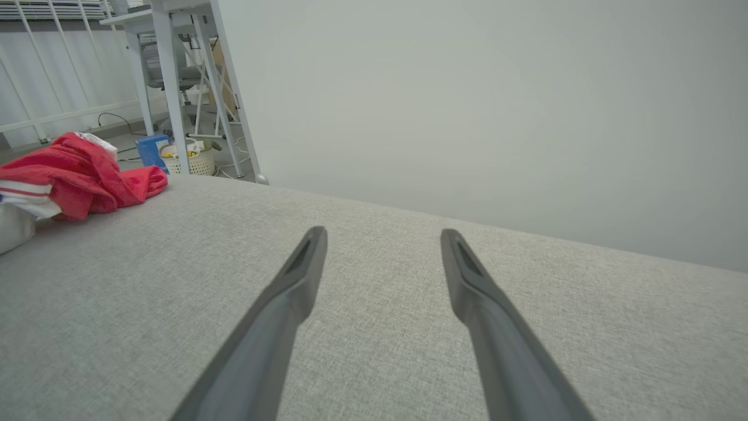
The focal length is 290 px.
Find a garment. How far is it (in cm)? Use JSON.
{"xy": [76, 175], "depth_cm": 32.5}
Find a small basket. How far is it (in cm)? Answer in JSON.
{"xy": [203, 163], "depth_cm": 140.5}
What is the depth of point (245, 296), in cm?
22.4
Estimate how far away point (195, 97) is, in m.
2.419
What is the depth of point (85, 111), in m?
2.163
